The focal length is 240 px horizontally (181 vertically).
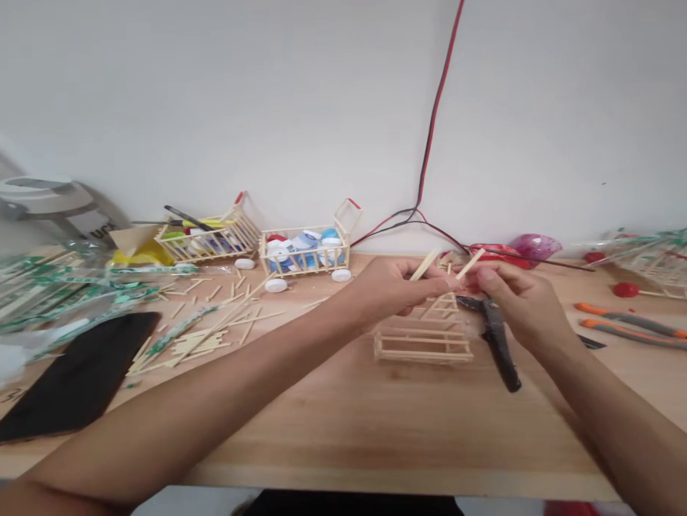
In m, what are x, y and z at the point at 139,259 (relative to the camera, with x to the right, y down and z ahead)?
(-0.324, 0.003, 0.409)

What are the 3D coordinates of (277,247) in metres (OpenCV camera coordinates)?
(-0.101, -0.021, 0.377)

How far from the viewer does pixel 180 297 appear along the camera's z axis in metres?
0.40

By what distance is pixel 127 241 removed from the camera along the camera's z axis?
393 millimetres

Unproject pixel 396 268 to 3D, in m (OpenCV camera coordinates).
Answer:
(0.050, 0.013, 0.215)

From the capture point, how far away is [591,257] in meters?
0.42

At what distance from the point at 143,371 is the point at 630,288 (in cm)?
69.5

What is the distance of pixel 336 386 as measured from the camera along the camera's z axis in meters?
0.27

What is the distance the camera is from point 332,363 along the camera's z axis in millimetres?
290

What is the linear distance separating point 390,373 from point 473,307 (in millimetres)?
175

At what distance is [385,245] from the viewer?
1.632ft

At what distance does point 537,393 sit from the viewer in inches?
9.62

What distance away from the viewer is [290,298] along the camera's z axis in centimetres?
38.5

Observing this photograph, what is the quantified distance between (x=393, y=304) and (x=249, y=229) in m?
0.33

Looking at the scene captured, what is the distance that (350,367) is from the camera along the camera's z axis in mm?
286

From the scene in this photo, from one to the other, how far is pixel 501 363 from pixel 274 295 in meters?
0.33
